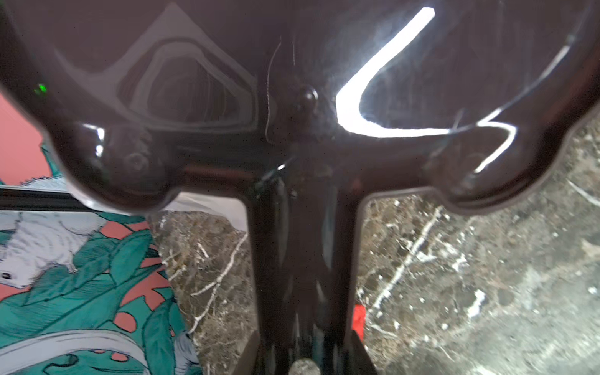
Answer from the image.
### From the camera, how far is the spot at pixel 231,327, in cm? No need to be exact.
47 centimetres

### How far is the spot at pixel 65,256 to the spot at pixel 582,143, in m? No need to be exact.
0.83 metres

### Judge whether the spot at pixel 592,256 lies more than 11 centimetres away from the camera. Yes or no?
Yes

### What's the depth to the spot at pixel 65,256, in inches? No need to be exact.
21 inches

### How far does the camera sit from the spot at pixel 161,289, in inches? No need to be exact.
25 inches

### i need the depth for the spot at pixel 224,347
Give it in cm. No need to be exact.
48 centimetres

